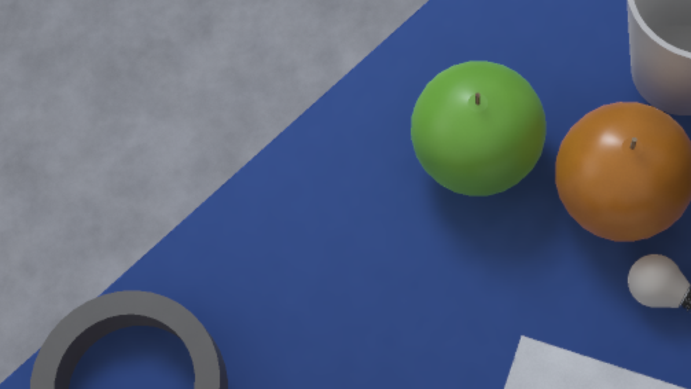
Give me the depth of the surface at (635, 156).
[A] 46 inches [B] 26 inches [C] 82 inches
Answer: [B]
Estimate the real-world distance between the surface at (92, 271) and the surface at (612, 384).
[A] 42 inches [B] 24 inches [C] 14 inches [D] 8 inches
Answer: [A]
Q: distance between the surface at (639, 347) and the surface at (378, 234)?
[A] 9 inches [B] 6 inches
Answer: [B]
